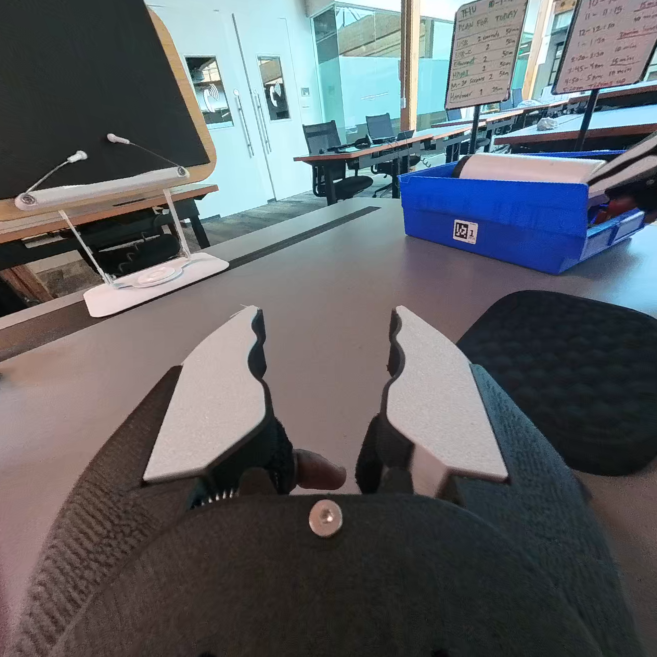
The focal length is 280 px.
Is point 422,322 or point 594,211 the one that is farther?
point 594,211

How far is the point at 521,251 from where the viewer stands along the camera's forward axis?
35.3 cm

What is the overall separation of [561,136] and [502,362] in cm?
166.0

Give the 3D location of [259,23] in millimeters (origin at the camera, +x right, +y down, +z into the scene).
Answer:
(-1000, -4426, 3999)

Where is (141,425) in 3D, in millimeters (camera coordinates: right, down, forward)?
(-48, 25, 71)

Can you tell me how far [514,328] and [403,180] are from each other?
0.357 m

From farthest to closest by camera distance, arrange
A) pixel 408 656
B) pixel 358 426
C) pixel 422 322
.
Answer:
1. pixel 358 426
2. pixel 422 322
3. pixel 408 656

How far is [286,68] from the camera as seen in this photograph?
4453mm

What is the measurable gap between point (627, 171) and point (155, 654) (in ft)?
1.539

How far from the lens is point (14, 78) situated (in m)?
0.331

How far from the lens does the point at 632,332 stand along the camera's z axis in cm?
21.3

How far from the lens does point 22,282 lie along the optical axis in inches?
76.73

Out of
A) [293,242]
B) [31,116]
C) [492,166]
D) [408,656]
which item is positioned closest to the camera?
[408,656]

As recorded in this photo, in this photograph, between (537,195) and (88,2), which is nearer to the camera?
(537,195)

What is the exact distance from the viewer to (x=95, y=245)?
1390 mm

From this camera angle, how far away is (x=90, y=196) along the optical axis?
0.379 m

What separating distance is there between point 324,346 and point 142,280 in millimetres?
402

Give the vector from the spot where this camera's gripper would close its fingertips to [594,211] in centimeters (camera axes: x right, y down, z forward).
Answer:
(37.7, -15.5, 24.6)

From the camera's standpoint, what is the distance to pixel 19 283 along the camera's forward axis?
194.7 cm

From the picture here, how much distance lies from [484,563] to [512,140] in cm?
189.8

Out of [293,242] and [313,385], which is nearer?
[313,385]

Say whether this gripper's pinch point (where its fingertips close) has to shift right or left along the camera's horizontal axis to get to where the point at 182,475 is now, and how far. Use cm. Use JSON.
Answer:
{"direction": "left", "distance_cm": 3.1}

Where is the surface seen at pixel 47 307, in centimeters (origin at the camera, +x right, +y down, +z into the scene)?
(-48.1, -3.5, 47.2)

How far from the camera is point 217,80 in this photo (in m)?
3.904

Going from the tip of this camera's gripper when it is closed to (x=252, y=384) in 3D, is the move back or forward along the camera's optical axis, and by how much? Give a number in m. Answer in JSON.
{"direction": "back", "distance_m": 0.061}

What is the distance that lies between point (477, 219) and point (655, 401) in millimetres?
293

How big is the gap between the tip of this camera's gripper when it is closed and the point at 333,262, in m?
0.337
